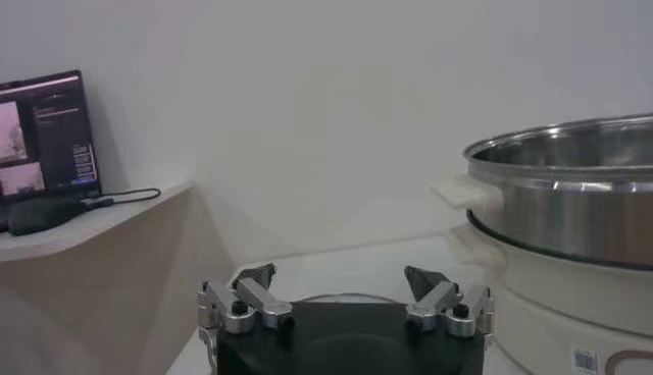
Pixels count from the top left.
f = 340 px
If I'm looking through this camera, how far away is the surface at (91, 298)? Answer in metres. Answer: 0.807m.
Now find how far the surface at (289, 235) is from the surface at (191, 69). Answer in metres. Answer: 0.396m.
Has the surface at (351, 113) got more than 1.4m of space between it and the camera? Answer: No.
Does the surface at (191, 69) fall at a range of less than 0.36m from the camera? Answer: No.
What is the direct line distance between the surface at (59, 262) and the surface at (351, 113)? Answer in metres. Answer: 0.769m.
Is it the case that the surface at (491, 217) is closer to the camera than the surface at (59, 262)? Answer: Yes.
does the surface at (302, 280) exceed 1m in distance from the camera Answer: No.
Where along the depth axis is the surface at (289, 235), counting from the camera? Answer in metres. Answer: 0.727m.
